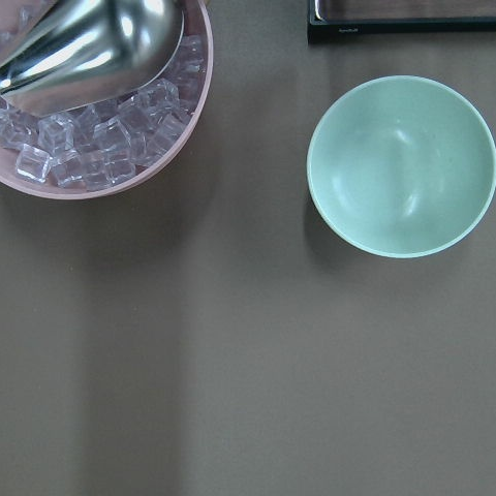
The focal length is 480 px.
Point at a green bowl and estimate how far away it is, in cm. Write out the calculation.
Position in the image: (402, 162)
Edges: (402, 75), (402, 257)
Span in pixels = 257 − 75 = 182 px
True span ≈ 13.7 cm
Distance from the camera = focal length × true span / span in pixels = 480 × 13.7 / 182 = 36.1 cm
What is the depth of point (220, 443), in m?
0.409
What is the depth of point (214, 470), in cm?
40.8
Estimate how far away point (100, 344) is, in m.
0.423
